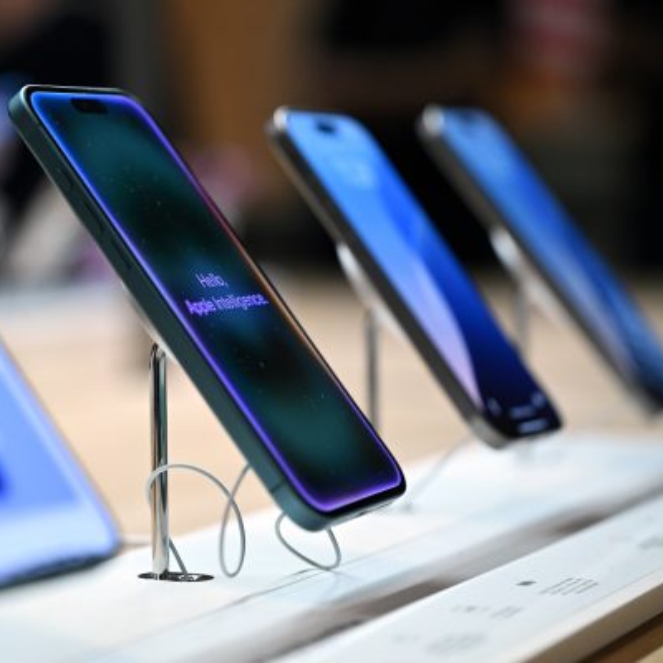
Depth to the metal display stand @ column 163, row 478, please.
About 29.3 inches.

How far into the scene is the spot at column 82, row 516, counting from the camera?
About 26.0 inches from the camera.

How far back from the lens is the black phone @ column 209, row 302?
The camera is 28.5 inches from the black phone @ column 209, row 302.

